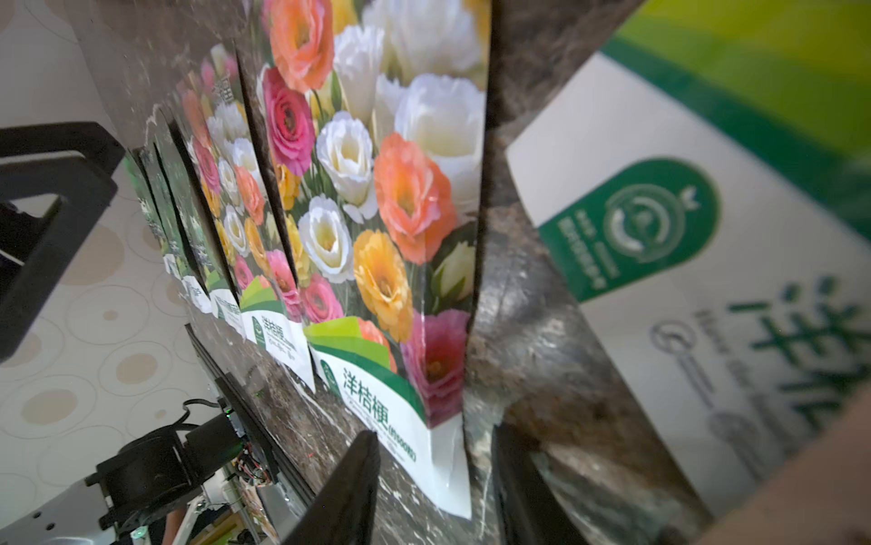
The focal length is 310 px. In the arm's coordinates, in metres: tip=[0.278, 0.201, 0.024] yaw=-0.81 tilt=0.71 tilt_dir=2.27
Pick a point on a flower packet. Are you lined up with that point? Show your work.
Flower packet: pixel (207, 97)
Spot straight below the gripper: (457, 421)
Gap right in the picture ≈ -0.168 m
Gap up in the picture ≈ 0.096 m
Picture right, in the arm's axes = (cos(yaw), sin(yaw)) = (cos(-0.81), sin(-0.81)) = (0.689, -0.724)
Picture up, in the arm's axes = (-sin(yaw), cos(yaw)) = (0.724, 0.689)
Move = gap right * picture right + gap up * picture up = -0.168 * (0.689, -0.724) + 0.096 * (0.724, 0.689) = (-0.046, 0.188) m
Target = tip + move = (0.278, 0.201) + (-0.046, 0.188) = (0.232, 0.389) m
Distance to move = sqrt((-0.046)^2 + 0.188^2) = 0.194 m
Lined up (within 0.02 m)? 0.194 >= 0.02, so no
